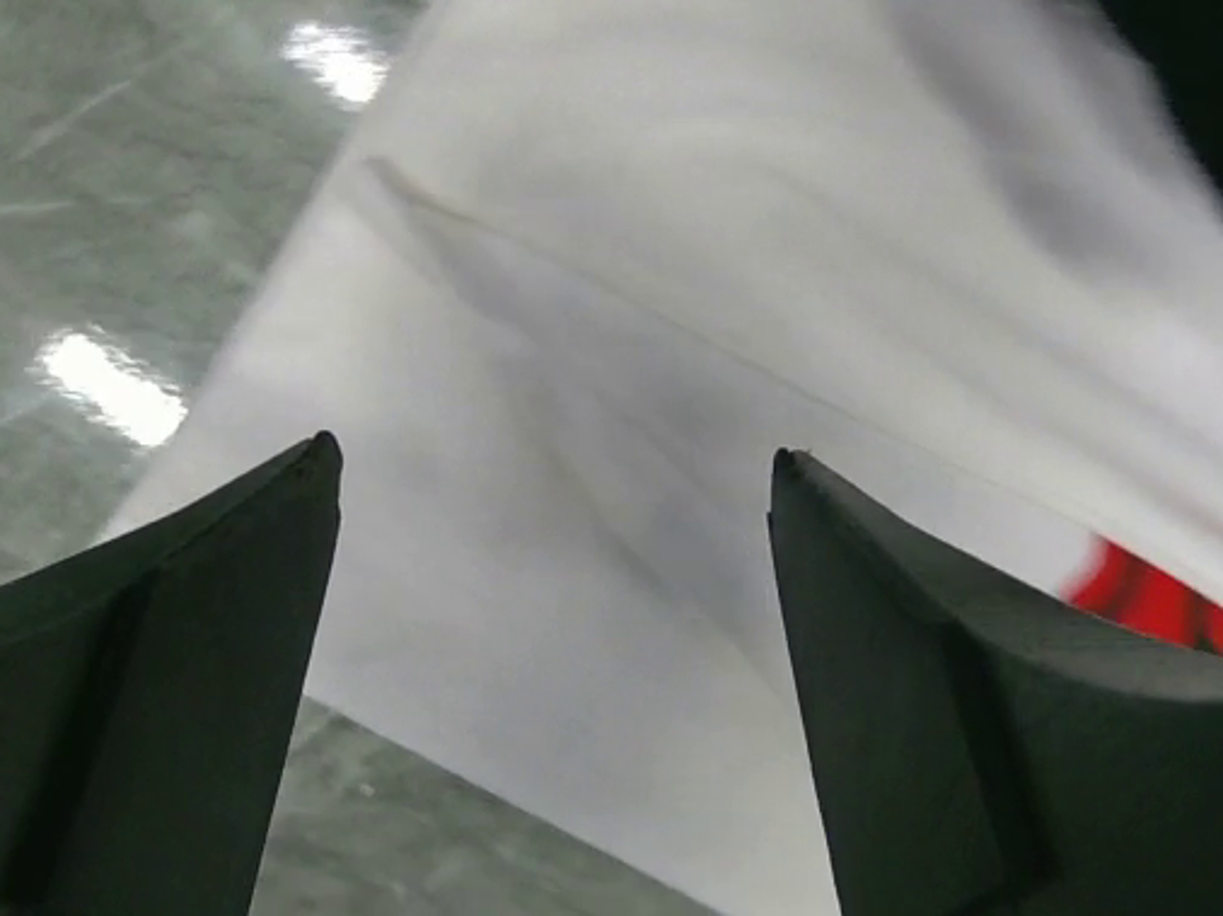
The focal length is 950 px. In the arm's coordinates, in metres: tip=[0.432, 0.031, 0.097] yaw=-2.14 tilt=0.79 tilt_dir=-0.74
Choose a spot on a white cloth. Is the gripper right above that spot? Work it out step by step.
White cloth: at (731, 167)
Spot straight below the gripper: (509, 390)
Offset right in the image: about 0.055 m
Offset up in the image: about 0.055 m
Image right, in the arm's axes = (cos(yaw), sin(yaw)) = (cos(-2.14), sin(-2.14)) = (-0.539, -0.842)
Image up, in the arm's axes = (-sin(yaw), cos(yaw)) = (0.842, -0.539)
Move = offset right * image right + offset up * image up = 0.055 * (-0.539, -0.842) + 0.055 * (0.842, -0.539) = (0.017, -0.076) m
New position = tip + move = (0.432, 0.031) + (0.017, -0.076) = (0.449, -0.045) m
Length of the move = sqrt(0.017^2 + (-0.076)^2) = 0.078 m
Lined up (within 0.02 m)? 0.078 >= 0.02, so no
